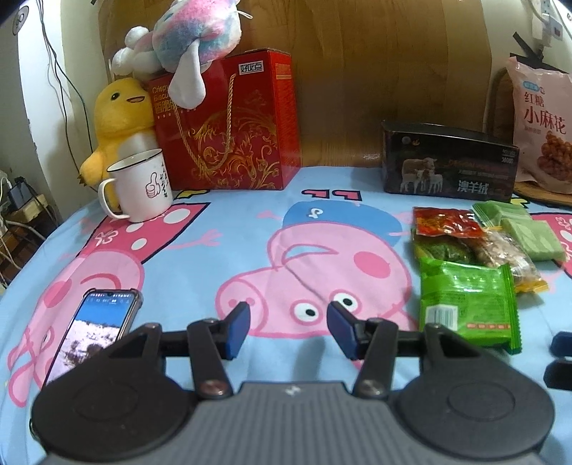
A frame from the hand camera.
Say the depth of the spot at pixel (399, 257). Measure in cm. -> ~22.2 centimeters
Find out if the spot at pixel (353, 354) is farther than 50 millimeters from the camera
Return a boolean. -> True
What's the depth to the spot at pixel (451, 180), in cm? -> ~29.6 centimeters
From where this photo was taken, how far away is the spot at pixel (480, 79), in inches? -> ~12.0 inches
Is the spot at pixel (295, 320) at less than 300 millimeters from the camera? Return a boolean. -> True
